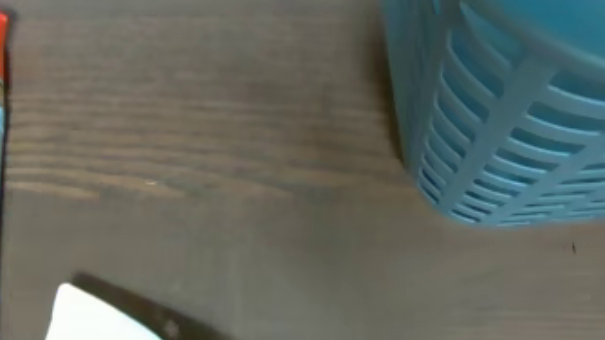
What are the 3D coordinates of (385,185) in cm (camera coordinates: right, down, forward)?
(5.5, 1.1, 39.8)

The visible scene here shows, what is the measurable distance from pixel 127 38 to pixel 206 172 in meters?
0.125

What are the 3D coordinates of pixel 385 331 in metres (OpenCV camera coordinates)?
(0.052, 0.102, 0.363)

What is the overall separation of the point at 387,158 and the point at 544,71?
272 millimetres

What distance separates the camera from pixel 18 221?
15.44 inches

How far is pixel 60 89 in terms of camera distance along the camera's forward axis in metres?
0.428

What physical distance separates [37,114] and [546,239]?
362 millimetres

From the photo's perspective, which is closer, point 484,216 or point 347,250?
point 484,216

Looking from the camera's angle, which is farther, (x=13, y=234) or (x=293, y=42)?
(x=293, y=42)

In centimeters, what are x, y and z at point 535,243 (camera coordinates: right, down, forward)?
(15.0, 4.8, 38.2)

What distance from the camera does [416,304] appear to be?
369 millimetres

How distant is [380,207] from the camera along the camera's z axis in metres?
0.392

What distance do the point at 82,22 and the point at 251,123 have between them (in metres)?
0.157

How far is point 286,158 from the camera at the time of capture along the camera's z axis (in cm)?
40.6

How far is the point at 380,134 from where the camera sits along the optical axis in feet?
1.349

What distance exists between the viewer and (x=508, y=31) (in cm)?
12.5

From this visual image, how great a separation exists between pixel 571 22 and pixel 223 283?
295 mm

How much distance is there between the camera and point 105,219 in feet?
1.286

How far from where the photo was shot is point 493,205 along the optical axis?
302mm

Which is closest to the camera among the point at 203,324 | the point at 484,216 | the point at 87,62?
the point at 484,216

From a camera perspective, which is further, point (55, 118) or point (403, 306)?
point (55, 118)

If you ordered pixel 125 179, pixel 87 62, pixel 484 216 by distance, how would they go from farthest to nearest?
pixel 87 62, pixel 125 179, pixel 484 216

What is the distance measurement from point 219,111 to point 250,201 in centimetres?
7.1
